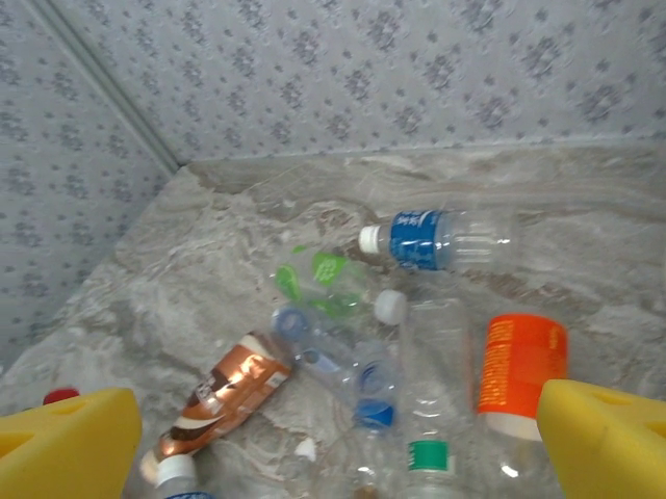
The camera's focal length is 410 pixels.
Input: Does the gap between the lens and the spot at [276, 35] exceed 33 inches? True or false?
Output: false
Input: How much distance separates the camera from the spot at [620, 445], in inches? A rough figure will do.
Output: approx. 3 inches
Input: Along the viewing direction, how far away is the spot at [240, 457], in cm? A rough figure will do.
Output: approx. 38 centimeters
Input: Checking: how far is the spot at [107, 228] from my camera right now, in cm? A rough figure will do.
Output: approx. 78 centimeters
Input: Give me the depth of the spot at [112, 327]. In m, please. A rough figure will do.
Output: approx. 0.58 meters
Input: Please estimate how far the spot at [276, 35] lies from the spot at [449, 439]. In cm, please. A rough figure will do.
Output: approx. 53 centimeters
